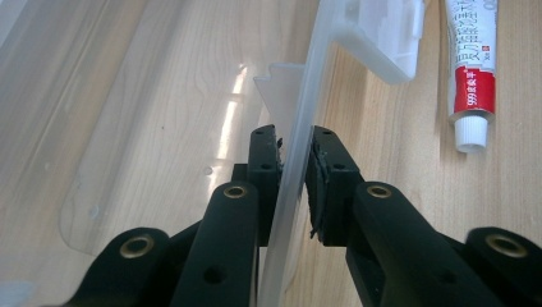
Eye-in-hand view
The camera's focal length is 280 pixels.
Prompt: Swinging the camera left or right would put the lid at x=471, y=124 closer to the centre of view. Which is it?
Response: right

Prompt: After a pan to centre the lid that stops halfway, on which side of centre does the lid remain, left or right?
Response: right

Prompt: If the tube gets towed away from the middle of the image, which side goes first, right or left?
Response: right

